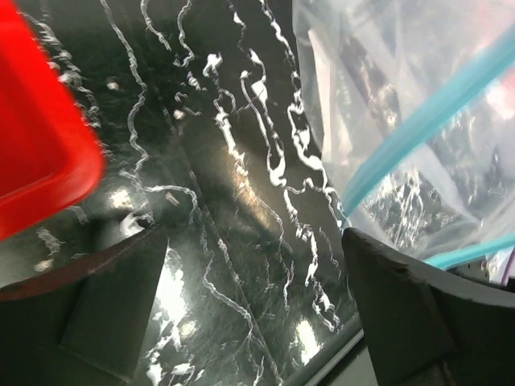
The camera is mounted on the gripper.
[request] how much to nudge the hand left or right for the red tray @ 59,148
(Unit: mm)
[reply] About 85 millimeters left, I think.
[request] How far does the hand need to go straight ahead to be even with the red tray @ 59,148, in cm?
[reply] Roughly 2.1 centimeters.
